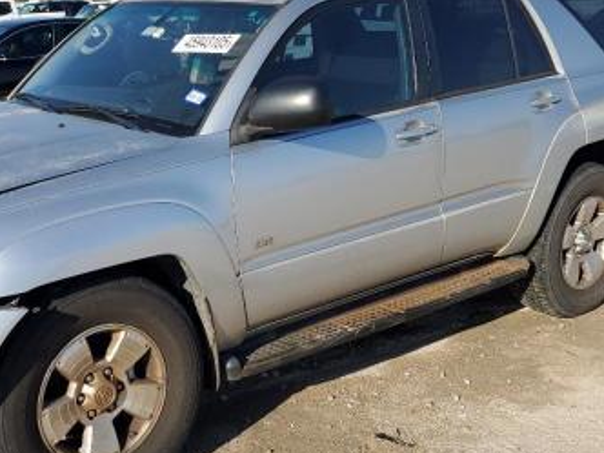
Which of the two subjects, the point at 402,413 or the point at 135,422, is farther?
the point at 402,413

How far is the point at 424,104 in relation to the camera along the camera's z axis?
4.30 meters

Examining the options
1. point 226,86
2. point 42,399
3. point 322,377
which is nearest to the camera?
point 42,399

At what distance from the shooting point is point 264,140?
12.0 ft

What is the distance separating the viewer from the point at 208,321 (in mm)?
3485

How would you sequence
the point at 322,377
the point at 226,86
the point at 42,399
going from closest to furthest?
the point at 42,399 → the point at 226,86 → the point at 322,377

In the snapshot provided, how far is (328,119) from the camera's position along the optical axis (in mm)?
3582

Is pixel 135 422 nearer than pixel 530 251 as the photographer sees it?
Yes

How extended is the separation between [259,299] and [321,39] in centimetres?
115

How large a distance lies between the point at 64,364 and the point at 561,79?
3.11 meters

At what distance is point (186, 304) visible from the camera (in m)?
3.55

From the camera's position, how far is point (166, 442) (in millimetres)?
3426

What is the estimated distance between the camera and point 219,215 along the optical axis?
11.4ft

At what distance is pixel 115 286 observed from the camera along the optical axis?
3.19m

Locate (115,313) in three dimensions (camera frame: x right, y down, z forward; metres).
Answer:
(-0.63, 0.30, 3.18)

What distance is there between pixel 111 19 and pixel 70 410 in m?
2.23

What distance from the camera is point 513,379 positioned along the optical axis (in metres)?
4.57

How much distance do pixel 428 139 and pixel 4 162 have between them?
6.15 ft

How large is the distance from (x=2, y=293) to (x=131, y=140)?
89 centimetres

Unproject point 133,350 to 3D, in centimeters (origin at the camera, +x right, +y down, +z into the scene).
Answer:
(-59, 43, 328)

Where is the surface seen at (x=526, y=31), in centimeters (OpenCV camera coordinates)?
(113, -99, 498)

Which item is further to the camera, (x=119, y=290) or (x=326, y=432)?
(x=326, y=432)

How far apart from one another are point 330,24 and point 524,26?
54.1 inches
